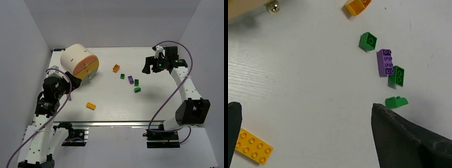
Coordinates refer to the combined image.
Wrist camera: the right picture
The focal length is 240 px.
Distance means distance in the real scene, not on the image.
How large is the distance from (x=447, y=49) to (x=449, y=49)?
0.01 m

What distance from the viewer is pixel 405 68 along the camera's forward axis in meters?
0.67

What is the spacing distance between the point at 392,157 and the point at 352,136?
41.0 cm

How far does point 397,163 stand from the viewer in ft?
0.35

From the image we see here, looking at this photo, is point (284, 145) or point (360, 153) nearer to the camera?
point (284, 145)

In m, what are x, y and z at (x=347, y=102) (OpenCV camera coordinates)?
(0.016, 0.040, 0.517)

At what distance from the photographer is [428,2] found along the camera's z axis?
2.583 feet

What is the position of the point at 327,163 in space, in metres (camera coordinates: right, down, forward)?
(-0.026, 0.156, 0.465)

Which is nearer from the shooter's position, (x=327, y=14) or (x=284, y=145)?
(x=284, y=145)

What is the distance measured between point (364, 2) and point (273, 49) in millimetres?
240

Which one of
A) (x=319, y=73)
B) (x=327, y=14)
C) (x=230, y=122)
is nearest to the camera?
(x=230, y=122)

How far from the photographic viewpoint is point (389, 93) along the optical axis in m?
0.61

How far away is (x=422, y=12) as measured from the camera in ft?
2.49

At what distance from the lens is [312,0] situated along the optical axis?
48.5 cm

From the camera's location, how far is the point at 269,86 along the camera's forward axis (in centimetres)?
40.4

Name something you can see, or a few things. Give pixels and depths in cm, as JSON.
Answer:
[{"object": "yellow brick", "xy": [254, 146], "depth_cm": 35.7}]

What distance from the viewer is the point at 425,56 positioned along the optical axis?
741mm

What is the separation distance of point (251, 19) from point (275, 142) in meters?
0.22
